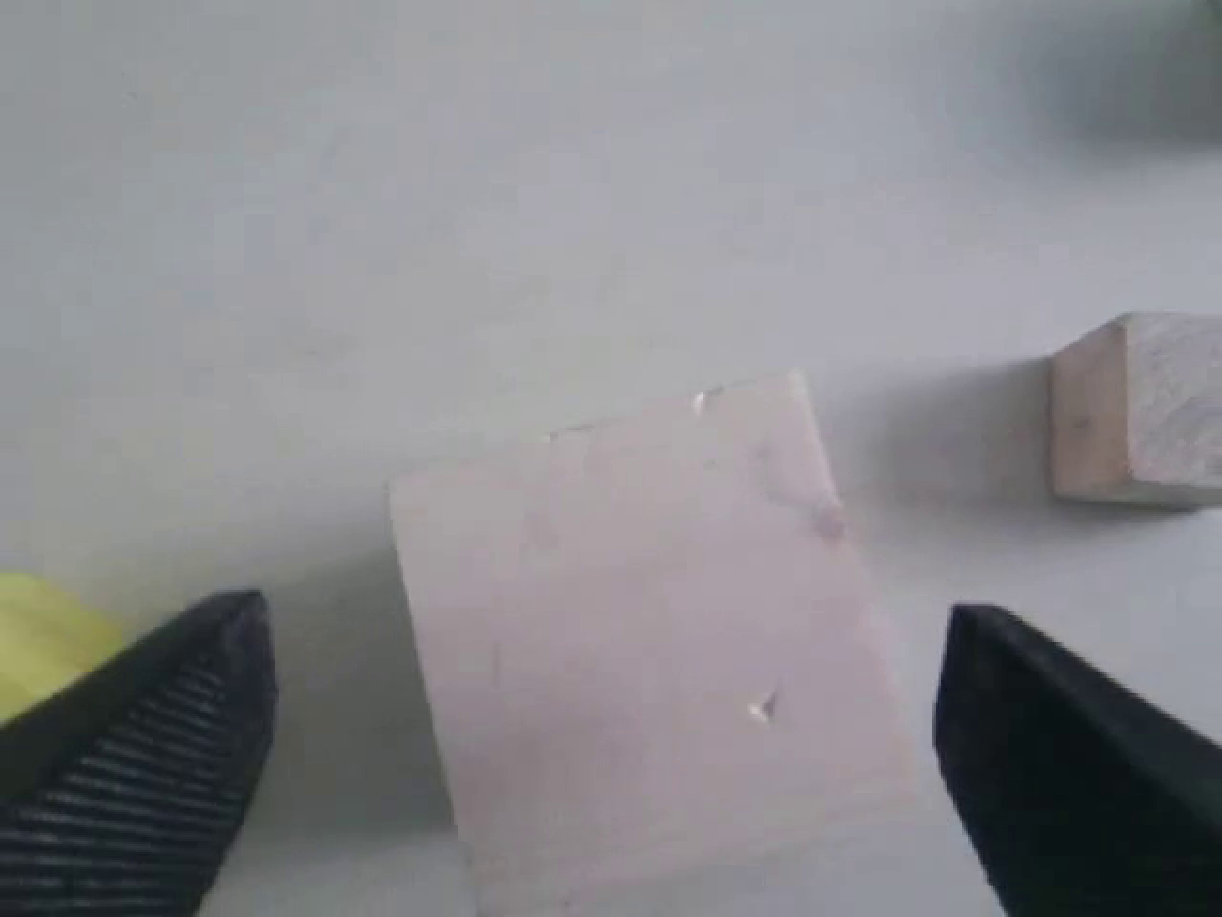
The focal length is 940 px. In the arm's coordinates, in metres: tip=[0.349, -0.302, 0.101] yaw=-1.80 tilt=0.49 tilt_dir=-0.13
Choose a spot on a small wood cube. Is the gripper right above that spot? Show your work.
Small wood cube: at (1138, 383)
Where the gripper would land: (629, 630)
Error right in the image: about 0.109 m
Error up in the image: about 0.050 m
Image right, in the arm's axes = (cos(yaw), sin(yaw)) = (cos(-1.80), sin(-1.80)) = (-0.227, -0.974)
Image up, in the arm's axes = (-sin(yaw), cos(yaw)) = (0.974, -0.227)
Move = error right * image right + error up * image up = 0.109 * (-0.227, -0.974) + 0.050 * (0.974, -0.227) = (0.024, -0.118) m
New position = tip + move = (0.349, -0.302) + (0.024, -0.118) = (0.373, -0.420) m
Distance to move = sqrt(0.024^2 + (-0.118)^2) = 0.120 m
Lined up (within 0.02 m)? 0.120 >= 0.02, so no
